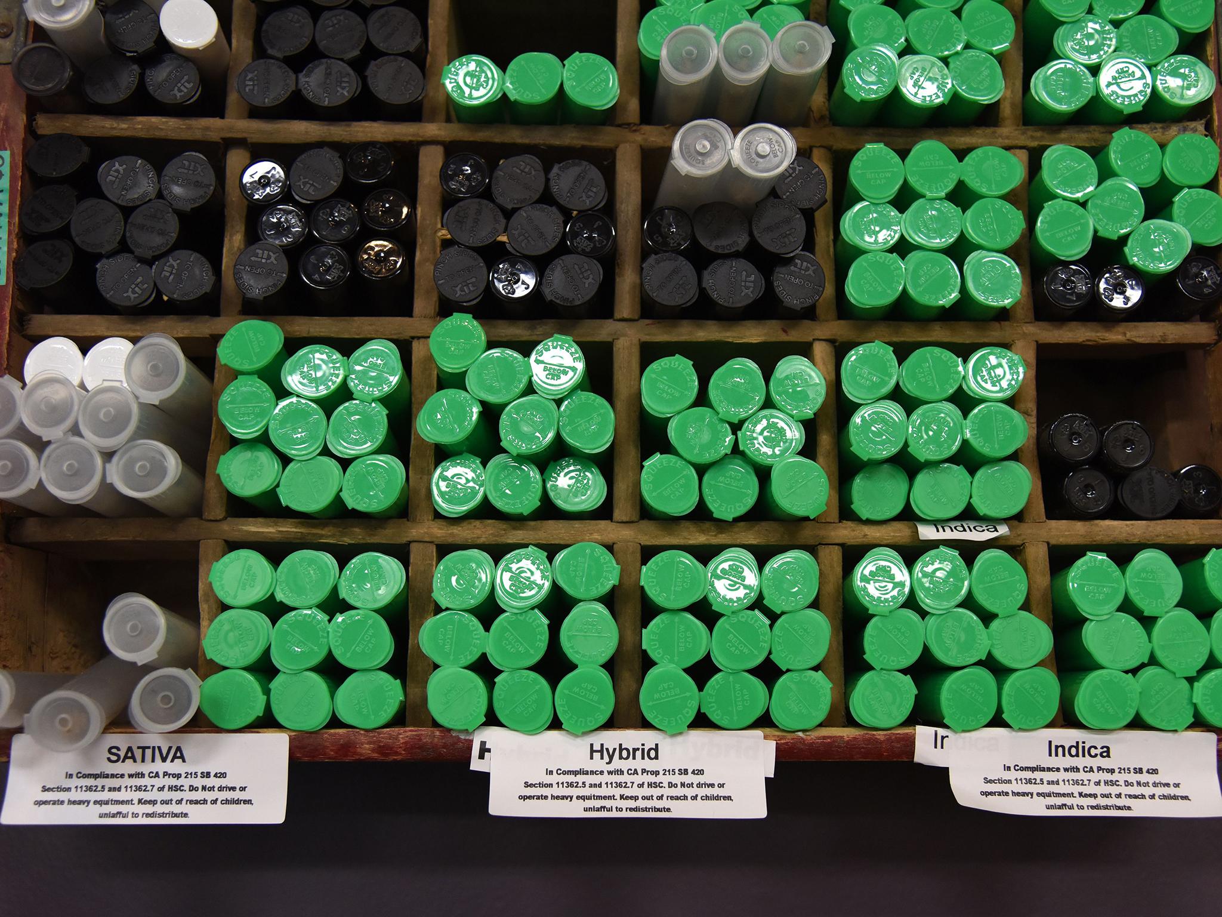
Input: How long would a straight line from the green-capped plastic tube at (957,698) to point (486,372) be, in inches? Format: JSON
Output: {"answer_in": 7.4}
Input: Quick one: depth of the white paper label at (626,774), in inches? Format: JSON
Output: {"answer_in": 11.1}
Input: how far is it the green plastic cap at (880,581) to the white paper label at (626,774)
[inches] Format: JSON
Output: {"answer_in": 4.1}
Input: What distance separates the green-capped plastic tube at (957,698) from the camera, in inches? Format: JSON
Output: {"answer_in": 11.3}
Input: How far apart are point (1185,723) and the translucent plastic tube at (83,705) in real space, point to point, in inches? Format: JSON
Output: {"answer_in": 14.0}
